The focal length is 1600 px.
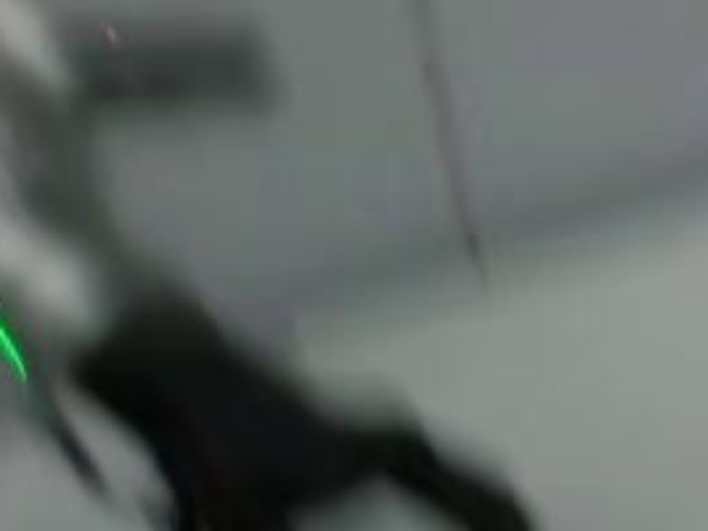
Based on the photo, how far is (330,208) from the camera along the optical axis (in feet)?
2.80

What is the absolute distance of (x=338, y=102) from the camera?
829mm

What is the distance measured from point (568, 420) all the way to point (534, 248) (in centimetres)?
16.8

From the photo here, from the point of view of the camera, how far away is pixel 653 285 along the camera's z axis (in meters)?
0.77

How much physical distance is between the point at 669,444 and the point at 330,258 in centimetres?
26.6

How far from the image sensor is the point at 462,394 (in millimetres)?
724

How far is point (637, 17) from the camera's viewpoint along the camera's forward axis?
2.760 ft

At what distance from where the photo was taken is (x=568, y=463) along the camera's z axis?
0.66 m

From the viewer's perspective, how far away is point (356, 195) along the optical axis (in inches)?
33.63

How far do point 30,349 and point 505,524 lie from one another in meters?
0.17

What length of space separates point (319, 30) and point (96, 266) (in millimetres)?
314

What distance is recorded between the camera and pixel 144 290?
0.53 metres

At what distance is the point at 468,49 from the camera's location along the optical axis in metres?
0.83

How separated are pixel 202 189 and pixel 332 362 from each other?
0.395 feet

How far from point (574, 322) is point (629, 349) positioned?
4.0 cm

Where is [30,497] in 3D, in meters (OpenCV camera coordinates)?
(-0.148, 0.106, 0.731)

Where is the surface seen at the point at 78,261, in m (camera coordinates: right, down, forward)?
(-0.090, -0.001, 0.528)

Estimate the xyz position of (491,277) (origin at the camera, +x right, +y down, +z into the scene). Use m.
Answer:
(0.070, 0.006, 0.816)
